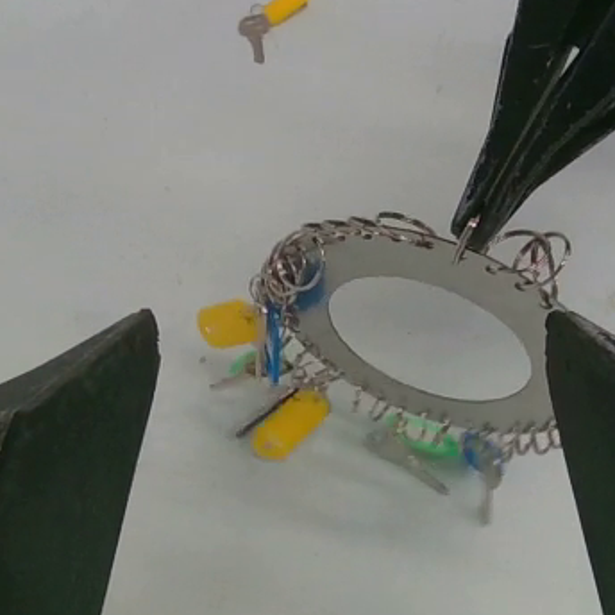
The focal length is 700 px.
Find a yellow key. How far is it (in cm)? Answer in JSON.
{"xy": [285, 429], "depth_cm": 39.0}
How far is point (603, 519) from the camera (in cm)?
11.6
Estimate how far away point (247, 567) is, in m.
0.359
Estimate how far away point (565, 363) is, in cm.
13.6
